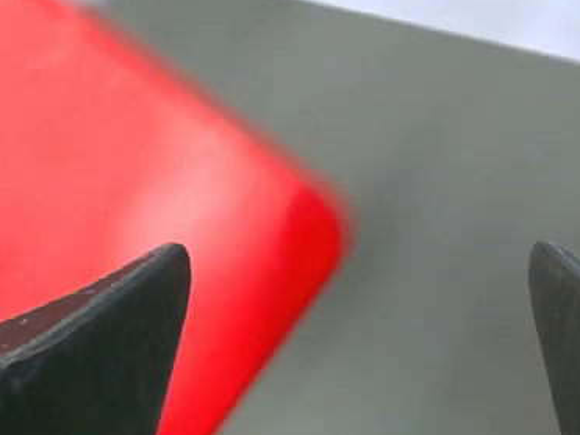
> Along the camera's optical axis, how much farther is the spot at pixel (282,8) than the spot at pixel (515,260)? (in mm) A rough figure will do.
231 millimeters
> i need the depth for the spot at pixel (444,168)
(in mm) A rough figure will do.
499 millimeters
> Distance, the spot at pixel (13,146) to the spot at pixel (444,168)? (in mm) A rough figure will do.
355 millimeters
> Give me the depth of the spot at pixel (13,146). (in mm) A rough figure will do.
225 millimeters
